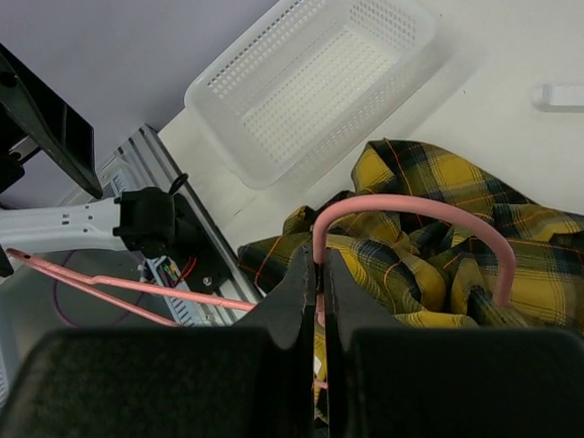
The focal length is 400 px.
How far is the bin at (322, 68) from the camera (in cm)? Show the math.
Actual size: about 26.7 cm
Edge pixels: (262, 17), (368, 134)
Size in pixels = sqrt((368 - 262)^2 + (134 - 17)^2) = 158 px
Depth = focal length * actual size / size in pixels = 400 * 26.7 / 158 = 67.6 cm
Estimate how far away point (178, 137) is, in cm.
77.6
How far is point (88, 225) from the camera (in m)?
0.524
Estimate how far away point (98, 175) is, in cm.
81.6
